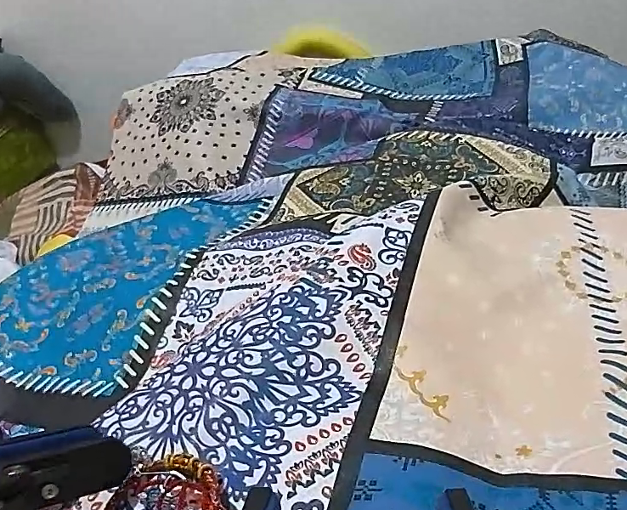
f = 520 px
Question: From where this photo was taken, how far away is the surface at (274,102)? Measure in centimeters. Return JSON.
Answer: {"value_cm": 67.2}

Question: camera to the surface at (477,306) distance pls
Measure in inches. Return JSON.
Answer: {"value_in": 9.7}

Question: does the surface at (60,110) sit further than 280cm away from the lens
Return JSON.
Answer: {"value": false}

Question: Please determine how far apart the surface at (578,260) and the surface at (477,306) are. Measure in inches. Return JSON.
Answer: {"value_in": 3.2}

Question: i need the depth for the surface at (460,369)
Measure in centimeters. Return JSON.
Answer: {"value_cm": 21.4}

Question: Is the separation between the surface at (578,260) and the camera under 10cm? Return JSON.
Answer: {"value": false}

